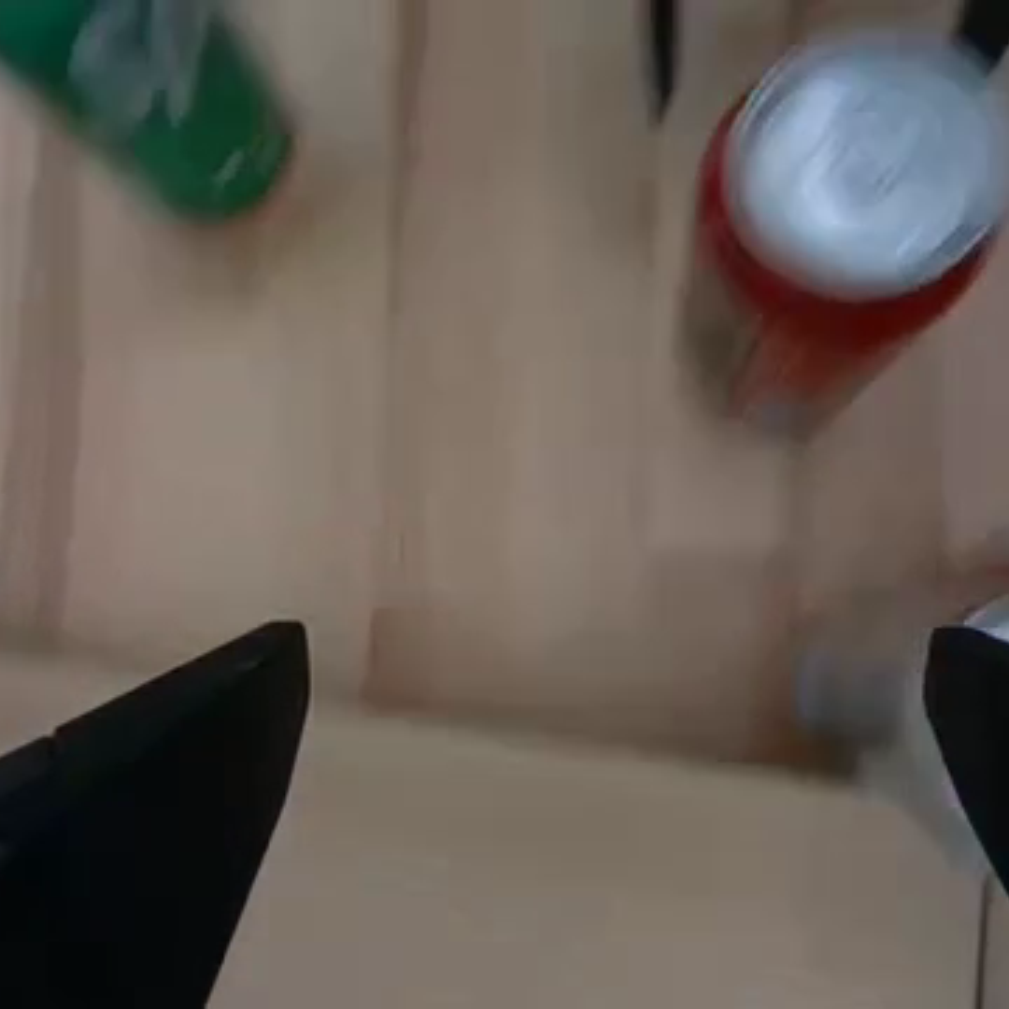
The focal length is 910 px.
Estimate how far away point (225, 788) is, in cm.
8.5
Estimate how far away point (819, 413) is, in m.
0.287
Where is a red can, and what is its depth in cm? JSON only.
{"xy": [859, 166], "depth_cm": 18.1}
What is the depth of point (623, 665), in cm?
29.2
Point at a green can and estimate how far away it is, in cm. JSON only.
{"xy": [135, 65], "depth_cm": 24.0}
